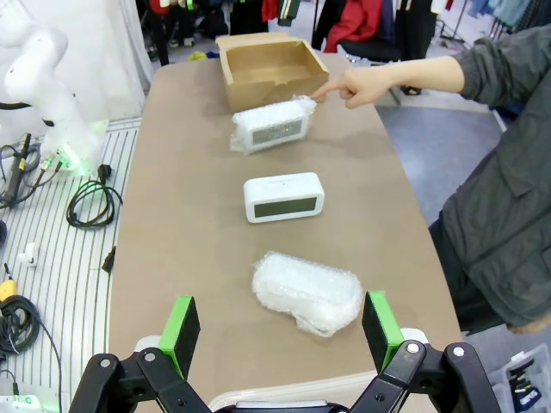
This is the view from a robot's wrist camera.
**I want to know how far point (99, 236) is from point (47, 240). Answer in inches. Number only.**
6.8

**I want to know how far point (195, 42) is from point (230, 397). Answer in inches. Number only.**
119.1

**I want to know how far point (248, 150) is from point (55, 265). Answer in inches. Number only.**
22.1

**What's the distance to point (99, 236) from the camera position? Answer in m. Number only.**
0.694

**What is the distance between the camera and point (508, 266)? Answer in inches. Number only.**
19.1

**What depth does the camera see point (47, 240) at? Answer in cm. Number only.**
68.1

